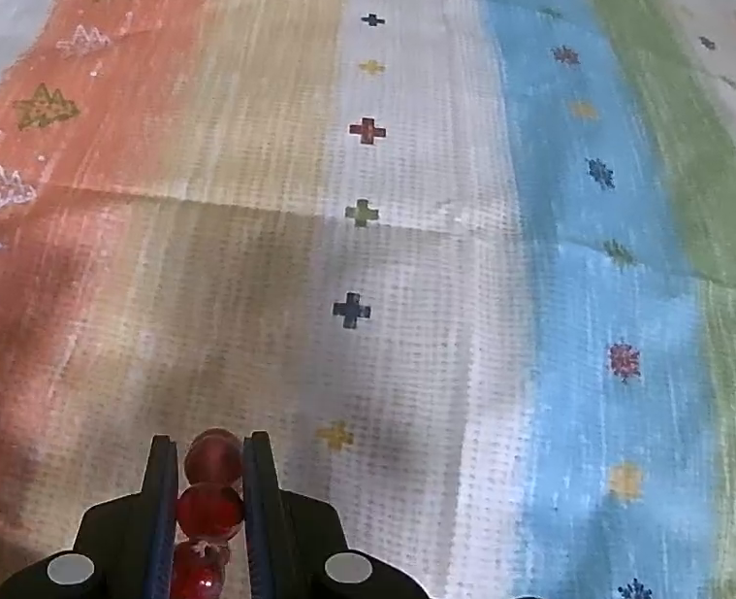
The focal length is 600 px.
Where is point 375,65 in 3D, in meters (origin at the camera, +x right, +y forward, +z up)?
(0.010, 0.352, 0.144)

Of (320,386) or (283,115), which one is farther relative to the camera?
(283,115)

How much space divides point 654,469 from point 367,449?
0.139m

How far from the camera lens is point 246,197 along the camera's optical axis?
0.287 meters

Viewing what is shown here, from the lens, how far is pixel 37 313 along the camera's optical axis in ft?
0.777

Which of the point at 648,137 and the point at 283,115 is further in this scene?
the point at 648,137

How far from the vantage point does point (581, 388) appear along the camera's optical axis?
0.262 m

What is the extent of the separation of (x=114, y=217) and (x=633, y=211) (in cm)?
28.5

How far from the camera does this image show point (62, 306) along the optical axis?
0.241 m

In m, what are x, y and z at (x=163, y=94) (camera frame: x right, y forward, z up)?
(-0.114, 0.317, 0.120)

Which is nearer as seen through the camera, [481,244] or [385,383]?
[385,383]

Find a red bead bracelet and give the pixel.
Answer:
(207, 535)

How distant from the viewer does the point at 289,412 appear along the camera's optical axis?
23.6cm

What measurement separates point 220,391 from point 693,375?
0.236m

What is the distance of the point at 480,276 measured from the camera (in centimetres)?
28.1

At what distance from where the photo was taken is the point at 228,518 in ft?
0.347

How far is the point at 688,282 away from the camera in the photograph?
1.004ft

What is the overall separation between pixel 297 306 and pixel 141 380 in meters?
0.075
